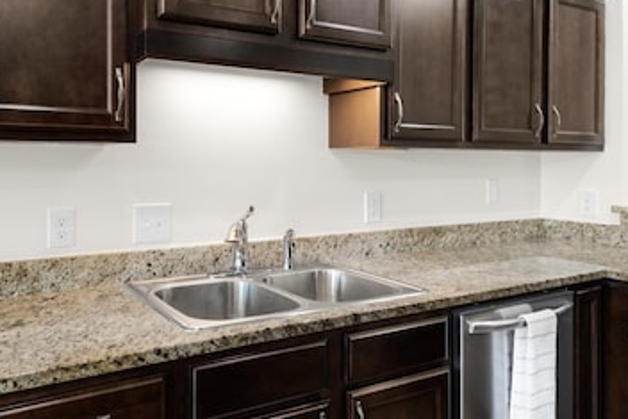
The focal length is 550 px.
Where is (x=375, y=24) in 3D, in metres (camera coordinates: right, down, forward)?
(0.21, -0.66, 1.97)

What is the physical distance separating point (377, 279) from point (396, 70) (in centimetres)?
80

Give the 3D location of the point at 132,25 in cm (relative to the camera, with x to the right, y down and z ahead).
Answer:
(-52, -53, 150)

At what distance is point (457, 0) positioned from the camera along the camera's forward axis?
7.80 ft

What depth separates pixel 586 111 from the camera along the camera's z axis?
2.94 meters

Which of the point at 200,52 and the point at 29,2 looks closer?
the point at 29,2

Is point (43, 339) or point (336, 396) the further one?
point (336, 396)

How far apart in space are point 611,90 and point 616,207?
1.97 ft

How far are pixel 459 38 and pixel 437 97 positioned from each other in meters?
0.28

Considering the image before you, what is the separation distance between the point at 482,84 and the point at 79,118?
5.78 feet

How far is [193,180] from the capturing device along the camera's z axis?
2.01 meters

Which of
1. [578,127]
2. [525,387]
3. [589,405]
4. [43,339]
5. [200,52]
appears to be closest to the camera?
[43,339]

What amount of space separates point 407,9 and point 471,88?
0.48 meters

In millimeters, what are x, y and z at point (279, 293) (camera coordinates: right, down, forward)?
(-126, 277, 1873)

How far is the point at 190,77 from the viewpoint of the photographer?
196 centimetres

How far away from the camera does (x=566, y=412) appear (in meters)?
2.31

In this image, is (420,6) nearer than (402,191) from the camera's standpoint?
Yes

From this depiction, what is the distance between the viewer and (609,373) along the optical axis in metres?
2.46

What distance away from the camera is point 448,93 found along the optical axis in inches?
93.9

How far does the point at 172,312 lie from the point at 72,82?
0.70m

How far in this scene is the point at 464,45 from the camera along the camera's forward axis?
7.94 feet

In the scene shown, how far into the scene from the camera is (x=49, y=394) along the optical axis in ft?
3.72

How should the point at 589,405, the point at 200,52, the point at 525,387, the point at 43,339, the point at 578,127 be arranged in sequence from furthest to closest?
the point at 578,127 > the point at 589,405 > the point at 525,387 > the point at 200,52 > the point at 43,339
